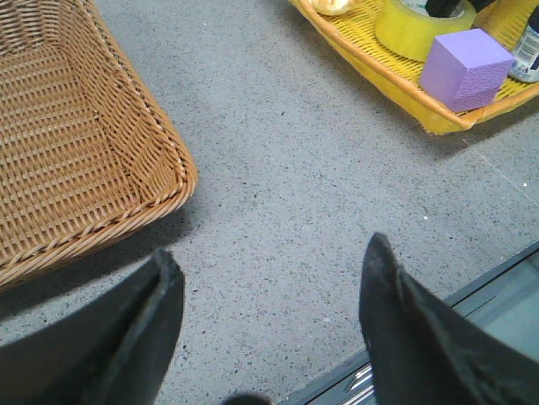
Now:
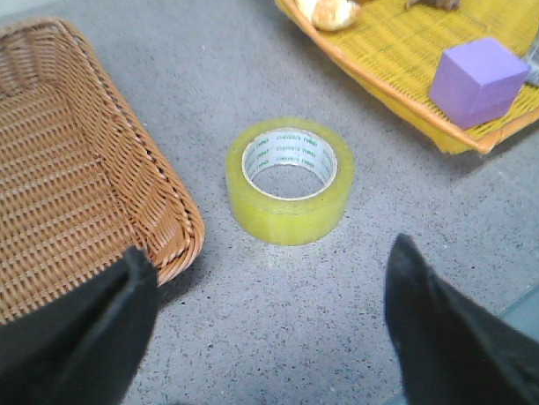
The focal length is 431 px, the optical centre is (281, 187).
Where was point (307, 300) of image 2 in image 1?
[291, 256]
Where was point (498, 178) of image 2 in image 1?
[479, 161]
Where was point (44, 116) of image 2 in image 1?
[45, 73]
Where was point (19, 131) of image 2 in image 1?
[20, 85]
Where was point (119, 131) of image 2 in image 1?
[119, 86]
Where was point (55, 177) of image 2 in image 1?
[54, 129]
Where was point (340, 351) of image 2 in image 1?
[319, 303]
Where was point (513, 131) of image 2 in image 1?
[495, 111]
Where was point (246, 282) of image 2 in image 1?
[233, 237]
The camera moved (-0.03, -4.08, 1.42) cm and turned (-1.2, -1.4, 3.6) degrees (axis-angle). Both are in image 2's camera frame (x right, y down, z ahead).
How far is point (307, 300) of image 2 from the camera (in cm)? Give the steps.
Same point in image 1: (291, 256)
Lens distortion: small
Corrected for the turn = (291, 256) rotated by (1.2, 1.4, -3.6) degrees = (306, 246)
Shift in y = 246 − 300 = -54 px
Pixels from centre = 246 − 187 = 59 px
Depth = (focal length × move down − pixels from centre × move ahead) ÷ shift = (431 × (-4.08) − 59 × 1.42) ÷ (-54) = (-1758.48 − 83.78) ÷ (-54) = -1842.26 ÷ (-54) = 34.1 cm
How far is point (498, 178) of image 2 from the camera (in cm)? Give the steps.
Same point in image 1: (479, 161)
Lens distortion: small
Corrected for the turn = (479, 161) rotated by (1.2, 1.4, -3.6) degrees = (490, 139)
Shift in y = 139 − 178 = -39 px
Pixels from centre = 139 − 187 = -48 px
Depth = (focal length × move down − pixels from centre × move ahead) ÷ shift = (431 × (-4.08) − (-48) × 1.42) ÷ (-39) = (-1758.48 − (-68.16)) ÷ (-39) = -1690.32 ÷ (-39) = 43.3 cm
